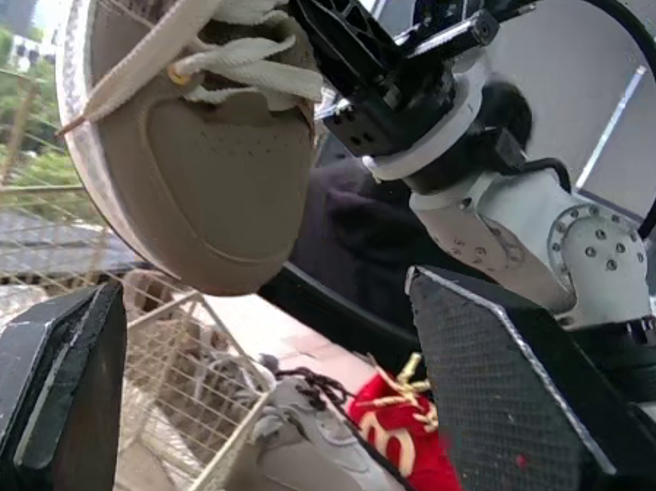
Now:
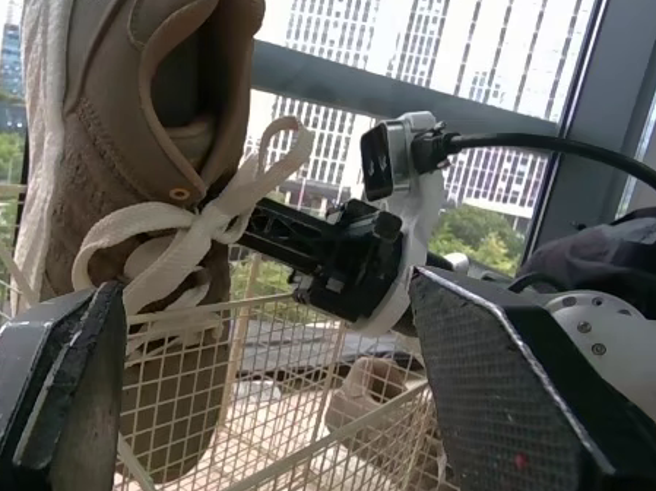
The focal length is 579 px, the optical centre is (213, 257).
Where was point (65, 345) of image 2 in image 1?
on the gripper
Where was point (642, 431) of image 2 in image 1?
on the gripper
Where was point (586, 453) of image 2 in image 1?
on the gripper
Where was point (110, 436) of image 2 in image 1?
on the gripper
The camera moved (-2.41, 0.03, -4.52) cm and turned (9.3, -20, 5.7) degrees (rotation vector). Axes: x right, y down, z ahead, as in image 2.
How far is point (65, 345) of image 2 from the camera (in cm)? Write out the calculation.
In image 1: it moves with the camera, so can't triangulate
Depth by eye ~ 7.3 cm
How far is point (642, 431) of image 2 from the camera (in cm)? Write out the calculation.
In image 1: it moves with the camera, so can't triangulate
Depth by eye ~ 5.9 cm
